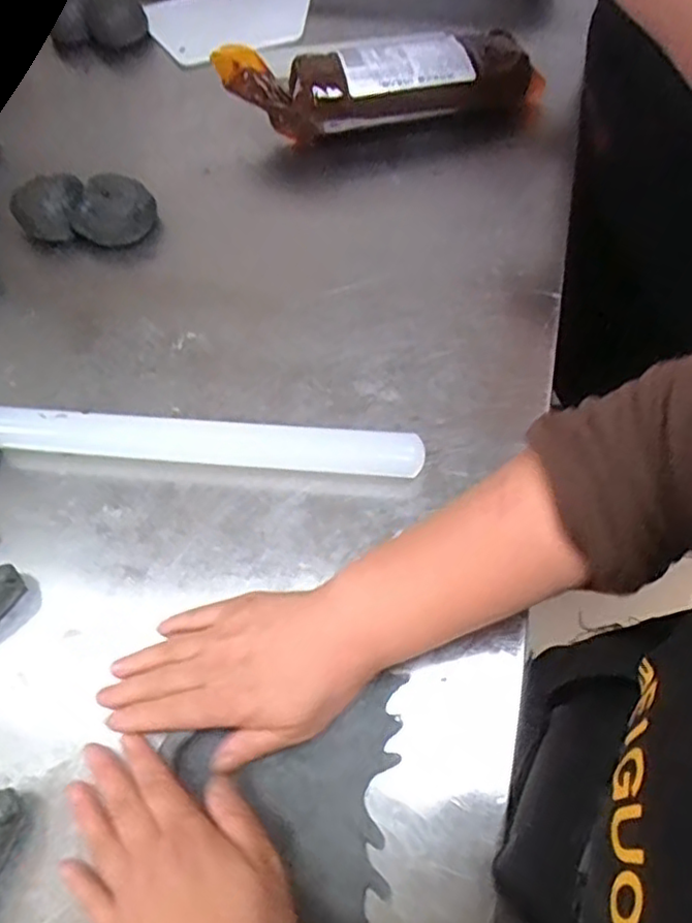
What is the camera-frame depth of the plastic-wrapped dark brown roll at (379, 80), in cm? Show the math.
Edges: (235, 95), (541, 76)
True size parallel to the image plane ≈ 28.9 cm
Size in pixels = √((541 - 235)² + (95 - 76)²) = 307 px
Focal length ≈ 680 px
Depth = focal length · true size / size in pixels = 680 · 28.9 / 307 = 64.0 cm
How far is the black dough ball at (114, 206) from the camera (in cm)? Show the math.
Edges: (71, 215), (158, 215)
True size parallel to the image plane ≈ 7.7 cm
Size in pixels = 158 - 71 = 87 px
Depth = focal length · true size / size in pixels = 680 · 7.7 / 87 = 60.2 cm
